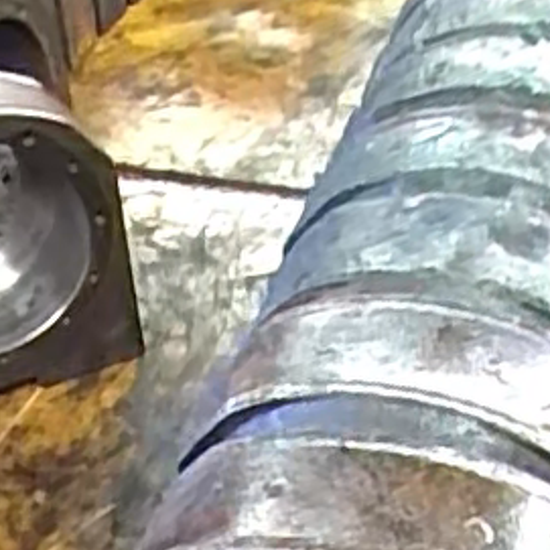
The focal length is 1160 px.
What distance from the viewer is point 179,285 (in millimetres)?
1013

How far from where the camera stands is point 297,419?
1.765 ft

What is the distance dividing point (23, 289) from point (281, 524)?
49.6cm

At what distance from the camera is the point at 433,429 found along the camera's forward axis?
0.520 m

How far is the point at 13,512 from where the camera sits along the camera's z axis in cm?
80.9

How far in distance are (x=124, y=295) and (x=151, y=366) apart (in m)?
0.061

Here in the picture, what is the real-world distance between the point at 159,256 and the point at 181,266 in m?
0.028

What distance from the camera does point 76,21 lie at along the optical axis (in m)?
1.416

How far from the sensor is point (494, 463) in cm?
50.9

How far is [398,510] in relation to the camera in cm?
48.2

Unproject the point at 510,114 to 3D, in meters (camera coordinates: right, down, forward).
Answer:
(0.139, -0.094, 0.731)

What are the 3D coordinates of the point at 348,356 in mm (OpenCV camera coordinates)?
(35, 39, 561)

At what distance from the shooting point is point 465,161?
698mm

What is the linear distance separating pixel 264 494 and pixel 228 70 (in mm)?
915

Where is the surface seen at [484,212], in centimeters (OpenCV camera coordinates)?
(11.1, -3.2, 65.0)

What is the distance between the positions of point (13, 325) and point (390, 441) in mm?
462

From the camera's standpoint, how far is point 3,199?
3.513 feet
